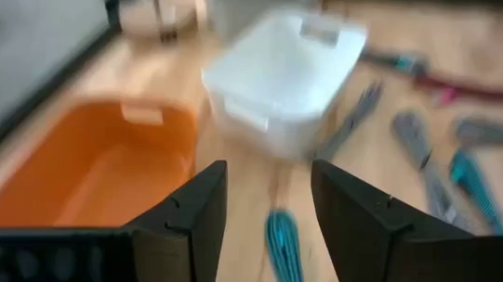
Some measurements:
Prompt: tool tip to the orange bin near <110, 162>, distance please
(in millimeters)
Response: Approximately 264 millimeters.

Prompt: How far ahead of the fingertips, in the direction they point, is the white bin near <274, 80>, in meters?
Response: Approximately 0.288 meters.

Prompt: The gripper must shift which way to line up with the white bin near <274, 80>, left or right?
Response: Right.

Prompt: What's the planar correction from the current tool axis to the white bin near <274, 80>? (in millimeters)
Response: 31 millimeters right; 31 millimeters down.

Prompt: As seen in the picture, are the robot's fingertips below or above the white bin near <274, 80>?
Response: Below.

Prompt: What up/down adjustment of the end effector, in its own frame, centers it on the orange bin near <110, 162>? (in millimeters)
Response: 100 millimeters down.

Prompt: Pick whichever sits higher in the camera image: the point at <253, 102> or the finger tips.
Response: The point at <253, 102>.

